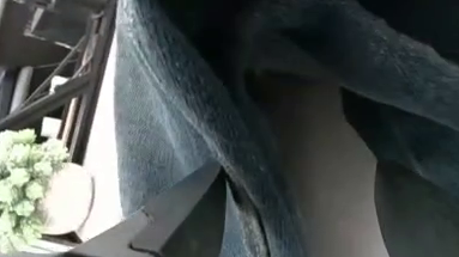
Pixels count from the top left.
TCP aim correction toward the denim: Right: 7 cm, up: 4 cm.
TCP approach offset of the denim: 7 cm.
